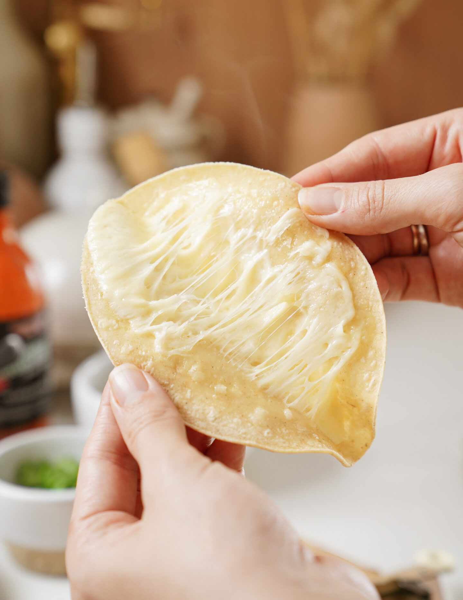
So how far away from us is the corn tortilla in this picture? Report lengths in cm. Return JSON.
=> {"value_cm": 37.2}
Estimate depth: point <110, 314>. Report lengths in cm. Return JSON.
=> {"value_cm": 35.6}
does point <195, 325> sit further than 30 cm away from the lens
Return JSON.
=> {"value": true}
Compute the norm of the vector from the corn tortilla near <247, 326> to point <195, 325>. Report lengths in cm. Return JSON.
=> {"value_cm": 2.2}
